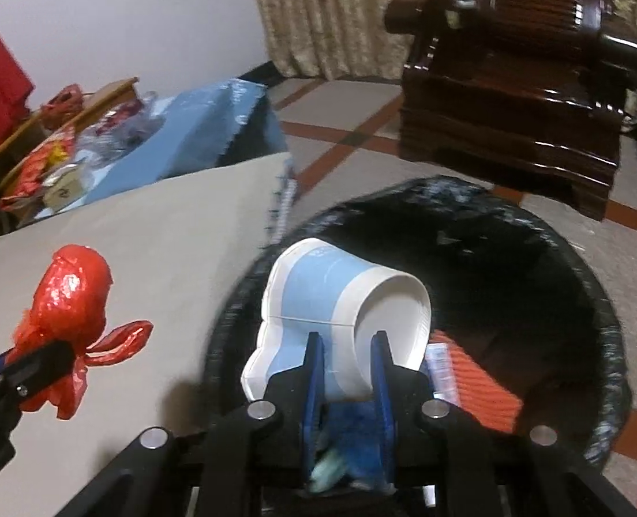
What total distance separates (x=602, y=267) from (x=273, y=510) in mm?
1022

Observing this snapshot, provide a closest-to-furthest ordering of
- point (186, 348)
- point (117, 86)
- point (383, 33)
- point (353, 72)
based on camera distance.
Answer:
1. point (186, 348)
2. point (117, 86)
3. point (383, 33)
4. point (353, 72)

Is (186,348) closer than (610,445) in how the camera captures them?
No

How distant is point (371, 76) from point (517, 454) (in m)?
2.35

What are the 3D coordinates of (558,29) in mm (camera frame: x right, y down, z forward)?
(946, -932, 957)

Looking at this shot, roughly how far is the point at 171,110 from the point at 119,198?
46.5 cm

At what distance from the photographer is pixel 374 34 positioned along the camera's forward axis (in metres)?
1.83

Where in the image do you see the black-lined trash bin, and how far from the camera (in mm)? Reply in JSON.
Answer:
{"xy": [600, 320], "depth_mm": 198}

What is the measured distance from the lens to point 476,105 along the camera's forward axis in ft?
3.17

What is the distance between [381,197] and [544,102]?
83.5 cm

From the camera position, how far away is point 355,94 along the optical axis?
6.296 feet

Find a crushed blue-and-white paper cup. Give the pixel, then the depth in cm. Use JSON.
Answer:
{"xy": [341, 314], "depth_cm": 12.4}

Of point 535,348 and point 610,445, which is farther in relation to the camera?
point 535,348

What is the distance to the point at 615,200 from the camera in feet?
2.97

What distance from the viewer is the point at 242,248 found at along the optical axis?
0.42 metres

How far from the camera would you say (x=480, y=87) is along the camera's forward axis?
91.2 centimetres

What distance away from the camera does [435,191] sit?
1.055 feet

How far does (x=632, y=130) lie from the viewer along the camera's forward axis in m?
1.09

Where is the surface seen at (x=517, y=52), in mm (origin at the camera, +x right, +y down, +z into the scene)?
(830, -885, 1147)
